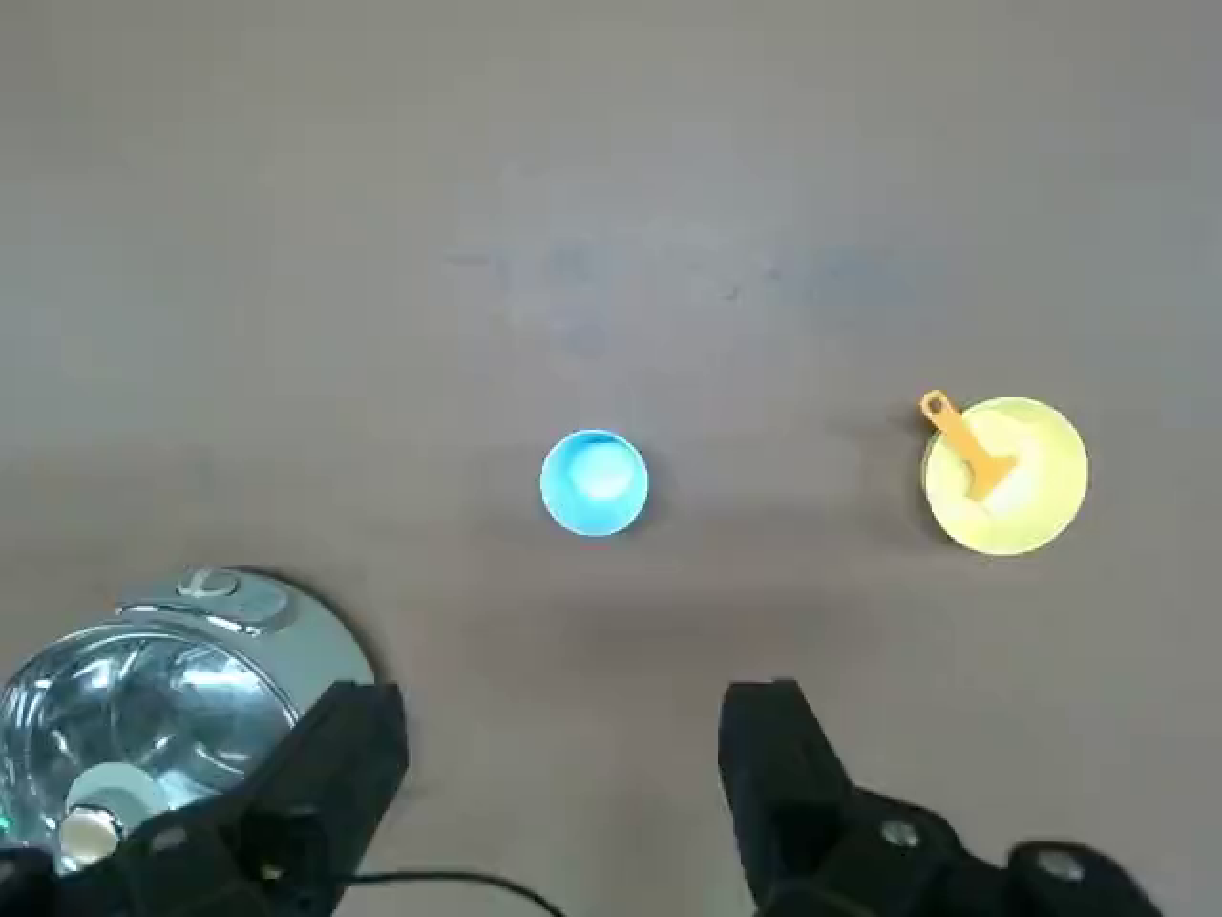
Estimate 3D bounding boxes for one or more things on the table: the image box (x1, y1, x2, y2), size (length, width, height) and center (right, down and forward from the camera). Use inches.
1. yellow bowl: [922, 397, 1088, 556], [4.7, 4.2, 1.6], [12.0, 0.6, 22.4] in
2. blue cup: [540, 430, 649, 537], [3.1, 3.1, 1.9], [-0.4, 0.7, 23.0] in

